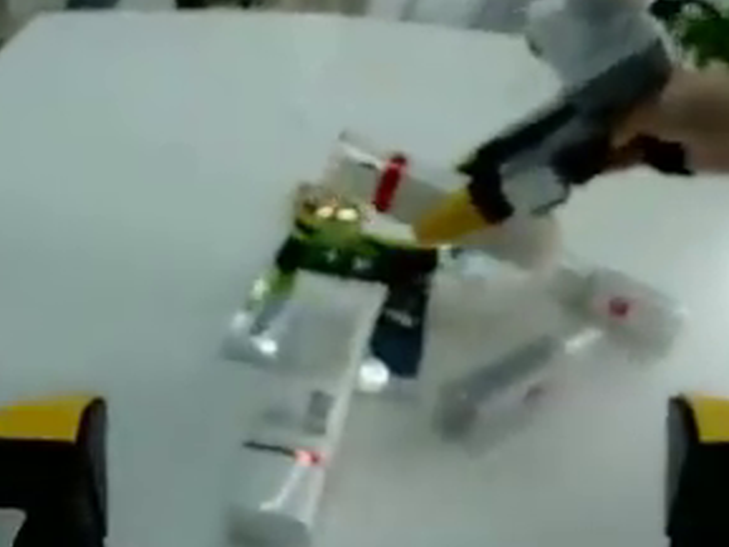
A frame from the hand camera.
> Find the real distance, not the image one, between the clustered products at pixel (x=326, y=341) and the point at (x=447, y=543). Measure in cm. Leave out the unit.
13.2
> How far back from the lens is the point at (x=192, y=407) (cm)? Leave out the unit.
28.1
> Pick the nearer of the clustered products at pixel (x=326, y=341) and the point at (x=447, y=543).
point at (x=447, y=543)
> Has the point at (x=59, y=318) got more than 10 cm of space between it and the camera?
yes
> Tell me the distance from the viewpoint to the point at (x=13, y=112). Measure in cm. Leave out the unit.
51.3
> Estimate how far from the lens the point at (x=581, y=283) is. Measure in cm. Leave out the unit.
39.0
